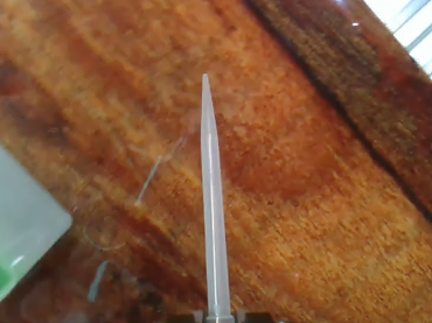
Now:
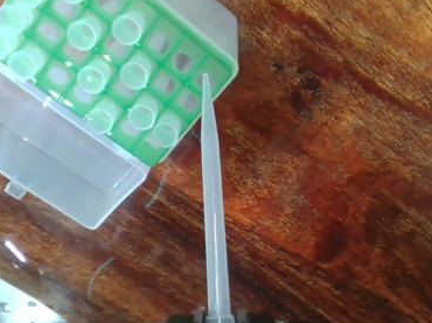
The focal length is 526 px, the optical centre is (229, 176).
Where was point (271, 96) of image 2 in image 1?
[120, 295]
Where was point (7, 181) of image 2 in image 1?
out of view
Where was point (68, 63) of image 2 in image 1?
out of view
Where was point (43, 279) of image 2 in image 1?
out of view
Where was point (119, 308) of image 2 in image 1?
out of view
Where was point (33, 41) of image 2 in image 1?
out of view
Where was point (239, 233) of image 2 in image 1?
out of view
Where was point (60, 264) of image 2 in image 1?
out of view
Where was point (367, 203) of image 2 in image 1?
out of view
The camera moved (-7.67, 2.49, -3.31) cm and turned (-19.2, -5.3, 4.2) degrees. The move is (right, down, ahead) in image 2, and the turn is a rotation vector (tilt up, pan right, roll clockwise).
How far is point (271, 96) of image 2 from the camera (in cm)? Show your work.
Same point in image 1: (120, 295)
Lens distortion: small
Corrected for the turn = (120, 295) rotated by (19.2, 5.3, -4.2) degrees = (174, 122)
Shift in x = 174 - 271 = -97 px
Pixels from centre = 174 - 229 = -55 px
Depth = (focal length * move right - pixels from centre * move ahead) / shift = (526 * (-7.67) - (-55) * (-3.31)) / (-97) = (-4034.42 - 182.05) / (-97) = -4216.47 / (-97) = 43.5 cm
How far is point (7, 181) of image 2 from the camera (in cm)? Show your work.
Same point in image 1: out of view, so can't triangulate
Estimated depth ~ 48.8 cm
